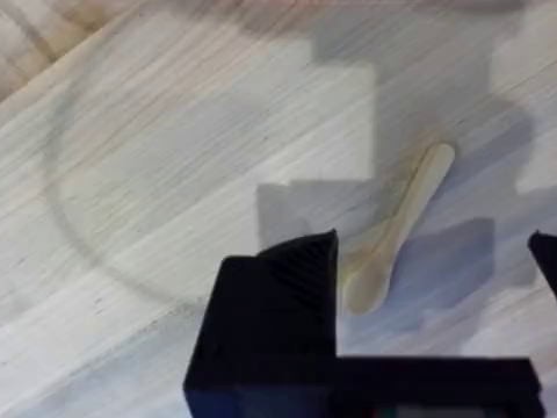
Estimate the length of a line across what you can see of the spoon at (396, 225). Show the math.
Actual size ≈ 10.9 cm
Edge pixels: (353, 312), (437, 143)
Size in the image = √((437 − 353)² + (312 − 143)²) = 189 px
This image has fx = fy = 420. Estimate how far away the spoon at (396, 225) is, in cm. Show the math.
Depth = focal length × actual size / size in the image = 420 × 10.9 / 189 = 24.2 cm
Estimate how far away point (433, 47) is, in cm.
20.6
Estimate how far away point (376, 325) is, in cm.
26.0
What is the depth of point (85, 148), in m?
0.21
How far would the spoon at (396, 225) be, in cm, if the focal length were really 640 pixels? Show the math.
Depth = focal length × actual size / size in the image = 640 × 10.9 / 189 = 36.9 cm
